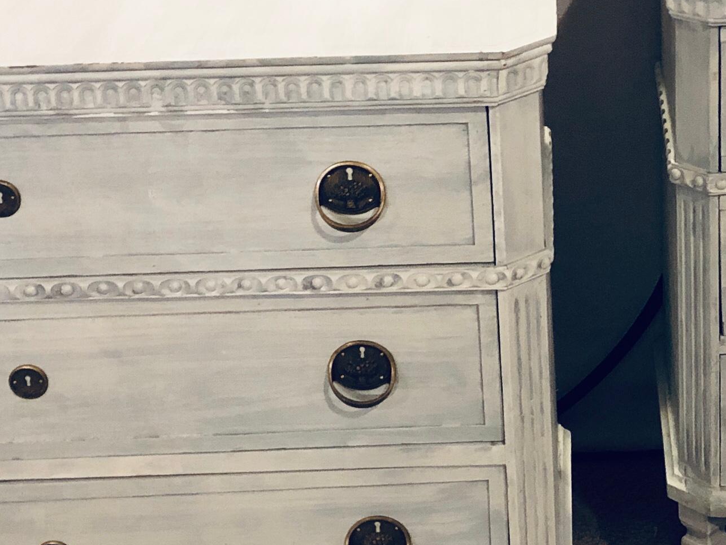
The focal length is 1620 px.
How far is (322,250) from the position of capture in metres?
1.44

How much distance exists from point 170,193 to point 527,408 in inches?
14.8

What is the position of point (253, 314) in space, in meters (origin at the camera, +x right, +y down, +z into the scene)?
(-0.10, 0.04, 1.48)

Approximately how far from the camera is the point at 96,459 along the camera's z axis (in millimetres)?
1557

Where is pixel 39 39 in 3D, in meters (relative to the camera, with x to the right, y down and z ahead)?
(-0.28, -0.20, 1.47)

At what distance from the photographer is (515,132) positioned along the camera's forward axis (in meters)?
1.39

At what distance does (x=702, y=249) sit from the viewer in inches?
62.6

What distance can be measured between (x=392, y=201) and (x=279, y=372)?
206mm

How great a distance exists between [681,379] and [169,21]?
0.64m

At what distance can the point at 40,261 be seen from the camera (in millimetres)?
1473

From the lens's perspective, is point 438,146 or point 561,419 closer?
point 438,146

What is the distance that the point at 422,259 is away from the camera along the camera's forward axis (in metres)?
1.43

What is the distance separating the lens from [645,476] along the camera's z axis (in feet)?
7.01

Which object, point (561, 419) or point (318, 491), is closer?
point (318, 491)

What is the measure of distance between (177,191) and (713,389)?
60 cm

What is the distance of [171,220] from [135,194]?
4 centimetres

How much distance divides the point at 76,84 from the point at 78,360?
0.87 feet

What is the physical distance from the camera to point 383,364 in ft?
4.87

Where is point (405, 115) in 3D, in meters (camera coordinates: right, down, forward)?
(0.04, -0.13, 1.38)

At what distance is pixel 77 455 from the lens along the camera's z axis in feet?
5.11

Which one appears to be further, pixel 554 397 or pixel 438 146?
pixel 554 397
